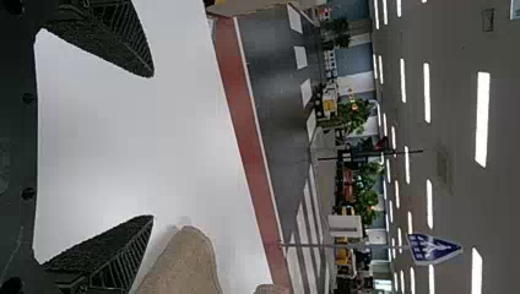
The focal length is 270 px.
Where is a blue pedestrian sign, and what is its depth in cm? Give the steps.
Position in the image: (432, 250)
Endpoints: (410, 249), (461, 249)
Span in the image = 461 − 410 = 51 px
Physical span ≈ 51.7 cm
Depth = focal length × physical span ÷ span in the image = 270 × 51.7 ÷ 51 = 273.7 cm
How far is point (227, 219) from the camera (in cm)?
49.4
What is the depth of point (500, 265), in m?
3.480
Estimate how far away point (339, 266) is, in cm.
851.9
